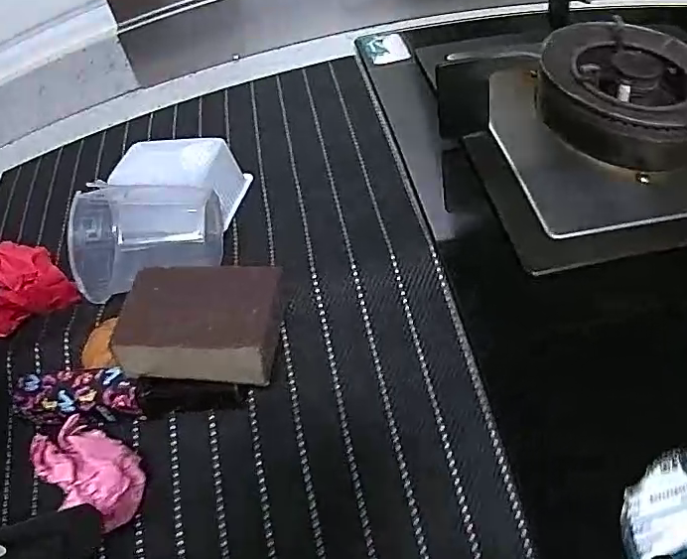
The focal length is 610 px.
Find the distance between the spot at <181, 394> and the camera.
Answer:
0.268 m.
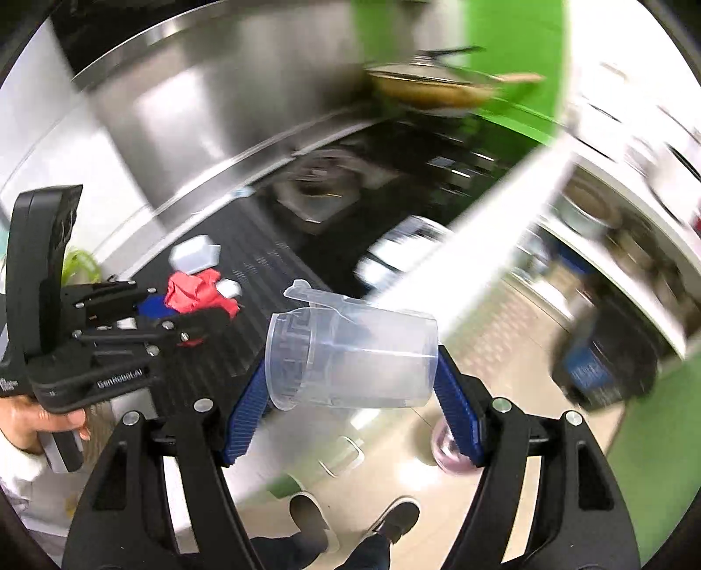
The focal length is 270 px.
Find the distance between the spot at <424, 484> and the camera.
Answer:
0.754 m.
